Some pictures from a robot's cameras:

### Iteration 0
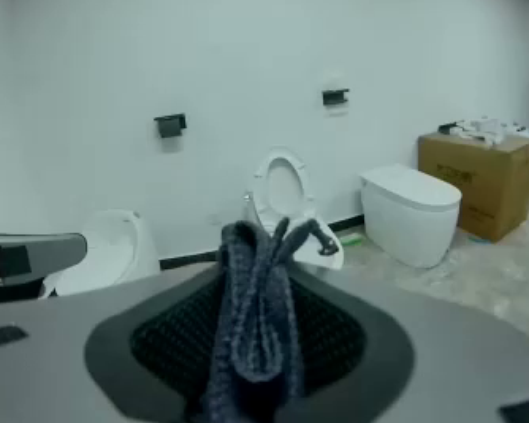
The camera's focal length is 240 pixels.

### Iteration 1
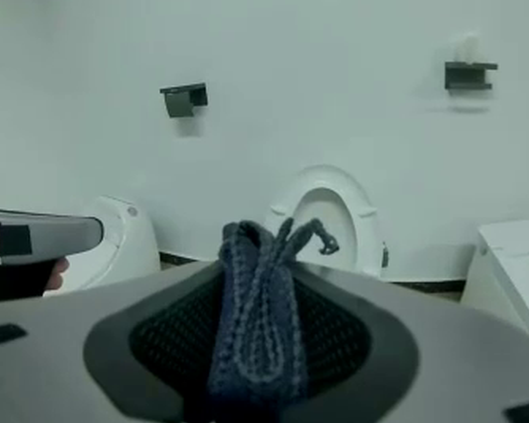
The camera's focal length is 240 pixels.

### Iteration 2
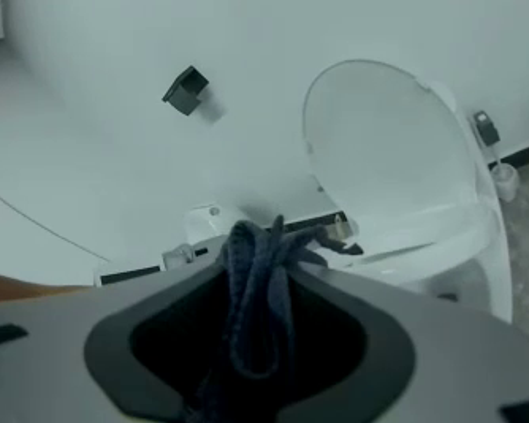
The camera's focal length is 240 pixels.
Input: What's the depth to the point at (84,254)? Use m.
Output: The camera is 1.42 meters from the point at (84,254).
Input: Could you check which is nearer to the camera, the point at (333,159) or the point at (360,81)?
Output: That's the point at (360,81).
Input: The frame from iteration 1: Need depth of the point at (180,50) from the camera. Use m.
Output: 0.85 meters or so.
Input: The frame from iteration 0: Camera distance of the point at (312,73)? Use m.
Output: 1.44 meters.
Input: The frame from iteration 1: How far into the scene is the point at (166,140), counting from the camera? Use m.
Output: Around 1.11 meters.
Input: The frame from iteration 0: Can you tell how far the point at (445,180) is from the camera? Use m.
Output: Estimated at 1.66 meters.
